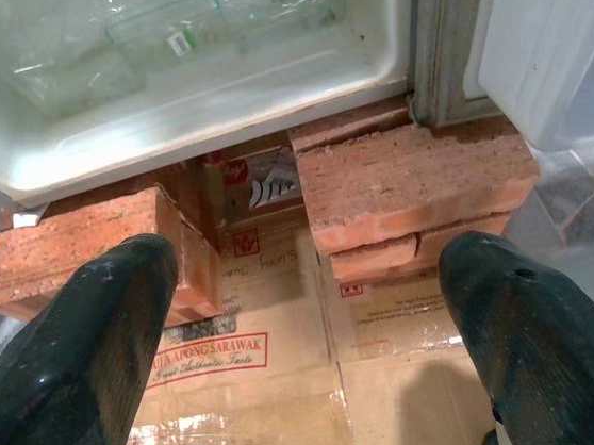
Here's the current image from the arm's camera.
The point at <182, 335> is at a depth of 59.0 centimeters.
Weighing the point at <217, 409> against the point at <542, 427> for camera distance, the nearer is the point at <542, 427>.
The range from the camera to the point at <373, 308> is 54.9 centimeters.
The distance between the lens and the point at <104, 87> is 46.1 centimeters.
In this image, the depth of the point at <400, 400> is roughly 49.7 centimeters.
